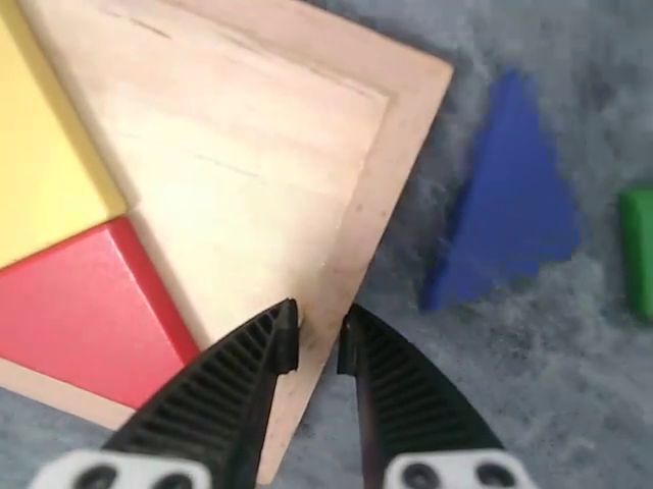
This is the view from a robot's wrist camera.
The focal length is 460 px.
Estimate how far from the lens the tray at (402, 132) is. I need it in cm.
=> around 12.1 cm
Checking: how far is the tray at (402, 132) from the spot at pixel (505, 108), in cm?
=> around 2.9 cm
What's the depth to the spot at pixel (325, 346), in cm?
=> around 13.1 cm
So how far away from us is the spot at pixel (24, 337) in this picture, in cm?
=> around 13.6 cm
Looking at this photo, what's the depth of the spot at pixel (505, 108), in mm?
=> around 124 mm
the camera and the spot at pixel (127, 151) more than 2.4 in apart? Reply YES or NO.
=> YES
